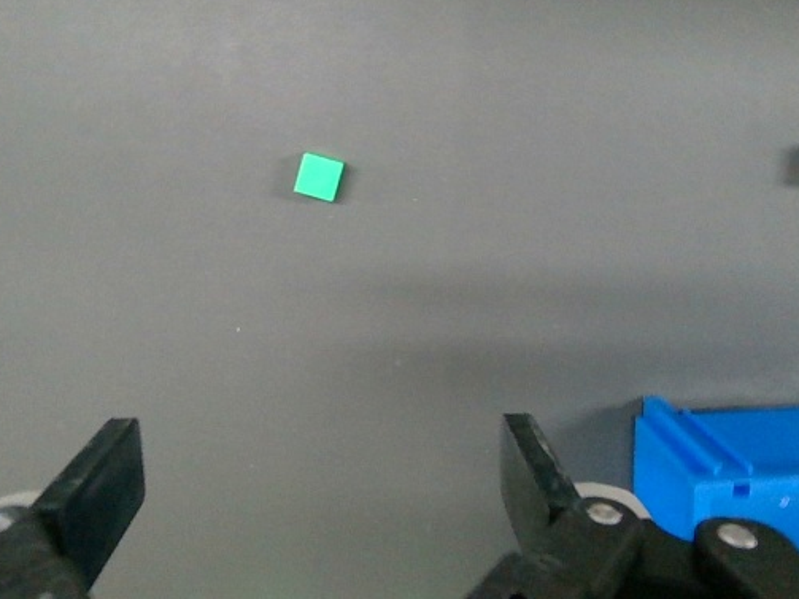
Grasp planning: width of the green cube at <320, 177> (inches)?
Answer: Around 1.7 in, I'd say.
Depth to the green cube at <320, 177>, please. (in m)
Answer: The green cube at <320, 177> sits about 0.565 m away.
